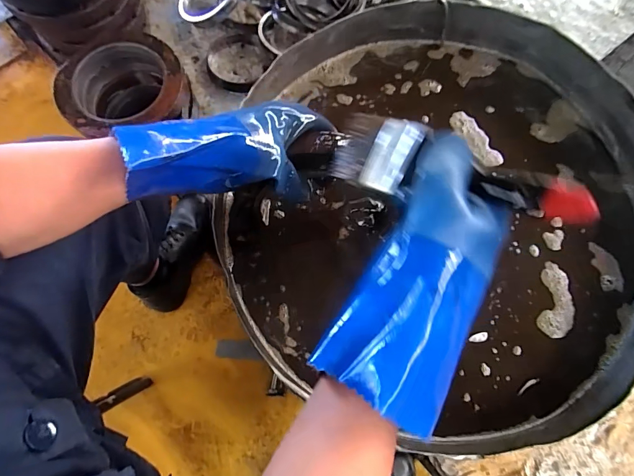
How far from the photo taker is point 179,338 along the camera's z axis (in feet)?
2.577

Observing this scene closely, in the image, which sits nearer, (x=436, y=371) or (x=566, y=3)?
(x=436, y=371)

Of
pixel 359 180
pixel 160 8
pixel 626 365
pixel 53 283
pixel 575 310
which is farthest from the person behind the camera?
pixel 160 8

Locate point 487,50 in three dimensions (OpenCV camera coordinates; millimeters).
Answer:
(262, -289, 581)

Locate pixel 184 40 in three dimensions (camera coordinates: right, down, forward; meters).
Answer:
(-0.346, -0.514, 0.973)

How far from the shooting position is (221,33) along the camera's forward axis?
96.2cm

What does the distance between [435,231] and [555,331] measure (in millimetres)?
326

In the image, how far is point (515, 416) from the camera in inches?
17.48

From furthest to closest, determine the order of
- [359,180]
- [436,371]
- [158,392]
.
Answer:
[158,392]
[359,180]
[436,371]

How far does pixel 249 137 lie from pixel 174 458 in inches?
25.59

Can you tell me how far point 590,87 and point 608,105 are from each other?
0.034 m

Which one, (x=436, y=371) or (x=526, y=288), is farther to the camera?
(x=526, y=288)

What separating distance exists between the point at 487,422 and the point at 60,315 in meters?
0.492

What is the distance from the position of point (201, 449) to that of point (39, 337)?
0.452 metres

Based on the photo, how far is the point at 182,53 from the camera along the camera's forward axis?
952 millimetres

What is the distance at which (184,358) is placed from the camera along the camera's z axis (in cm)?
77.4

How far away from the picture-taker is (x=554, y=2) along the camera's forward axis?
3.340ft

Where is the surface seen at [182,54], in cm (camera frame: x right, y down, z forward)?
(-34.2, -46.5, 95.0)

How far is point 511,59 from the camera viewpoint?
57.7cm

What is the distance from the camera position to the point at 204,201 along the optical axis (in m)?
0.802

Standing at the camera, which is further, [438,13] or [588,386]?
[438,13]

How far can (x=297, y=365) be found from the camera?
447mm

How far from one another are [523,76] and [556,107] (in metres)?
0.071
